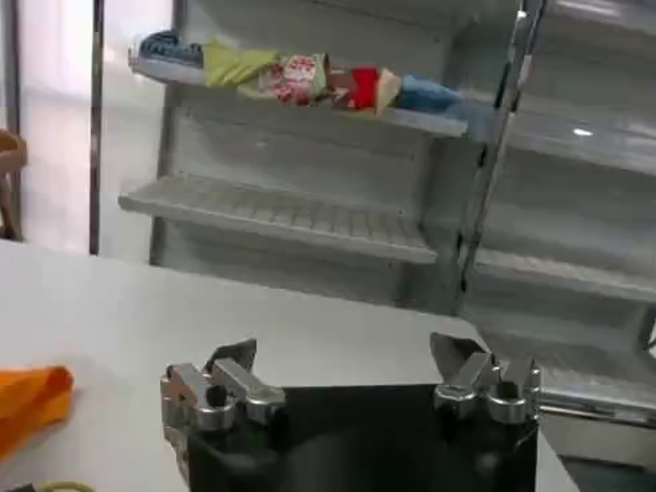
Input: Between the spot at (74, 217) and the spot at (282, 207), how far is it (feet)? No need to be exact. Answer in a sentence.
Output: Going straight from the spot at (282, 207) to the spot at (74, 217) covers 3 ft.
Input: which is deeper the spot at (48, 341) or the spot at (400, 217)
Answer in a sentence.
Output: Comparing the spot at (400, 217) and the spot at (48, 341), the more distant object is the spot at (400, 217).
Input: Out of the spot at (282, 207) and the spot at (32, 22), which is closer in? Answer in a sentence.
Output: Between the spot at (32, 22) and the spot at (282, 207), the nearer to the camera turns out to be the spot at (282, 207).
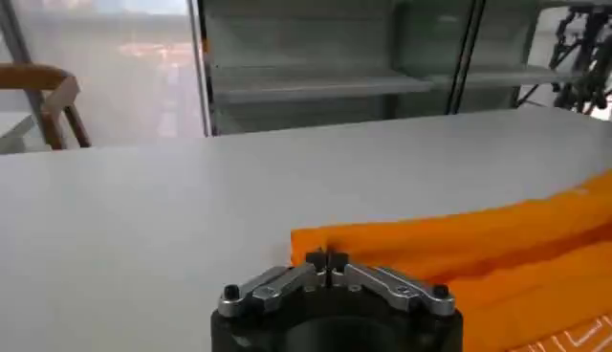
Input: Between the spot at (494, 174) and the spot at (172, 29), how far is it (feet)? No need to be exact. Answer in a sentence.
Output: Going straight from the spot at (172, 29) to the spot at (494, 174) covers 5 ft.
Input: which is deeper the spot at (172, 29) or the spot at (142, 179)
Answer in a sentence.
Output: Comparing the spot at (142, 179) and the spot at (172, 29), the more distant object is the spot at (172, 29).
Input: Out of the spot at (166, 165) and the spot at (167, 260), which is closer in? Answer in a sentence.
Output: Between the spot at (167, 260) and the spot at (166, 165), the nearer to the camera turns out to be the spot at (167, 260).
